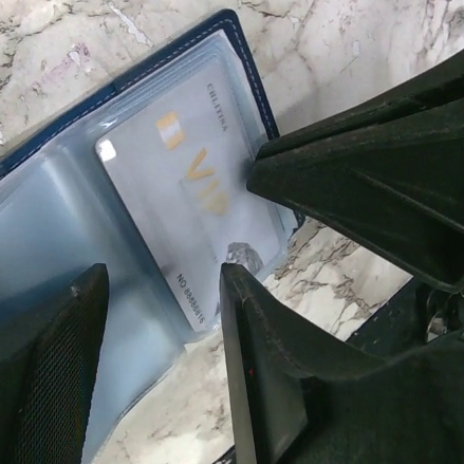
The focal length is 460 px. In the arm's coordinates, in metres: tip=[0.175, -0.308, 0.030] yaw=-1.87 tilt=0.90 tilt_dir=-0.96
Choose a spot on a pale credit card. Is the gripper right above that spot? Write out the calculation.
Pale credit card: pixel (177, 156)
Going straight down, the gripper lands at: (139, 262)
Offset right in the picture ≈ 0.015 m
Offset up in the picture ≈ 0.036 m
Picture right, in the arm's axes = (cos(yaw), sin(yaw)) = (cos(-1.87), sin(-1.87)) = (-0.295, -0.956)
Picture up, in the arm's axes = (-sin(yaw), cos(yaw)) = (0.956, -0.295)
Move = offset right × picture right + offset up × picture up = 0.015 × (-0.295, -0.956) + 0.036 × (0.956, -0.295) = (0.030, -0.025) m
New position = tip + move = (0.175, -0.308) + (0.030, -0.025) = (0.205, -0.333) m
Length of the move = √(0.030² + (-0.025)²) = 0.039 m
Lined up (within 0.02 m)? 0.039 ≥ 0.02, so no
